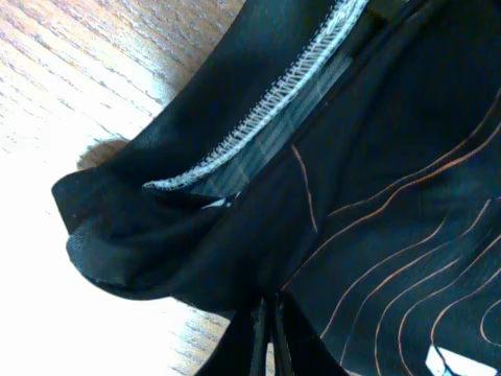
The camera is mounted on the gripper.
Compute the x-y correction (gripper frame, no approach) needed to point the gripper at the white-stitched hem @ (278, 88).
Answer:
right: 0.3 cm, then up: 5.8 cm
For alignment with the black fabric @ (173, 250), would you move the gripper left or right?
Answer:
left
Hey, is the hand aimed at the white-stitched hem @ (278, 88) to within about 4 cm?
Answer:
no
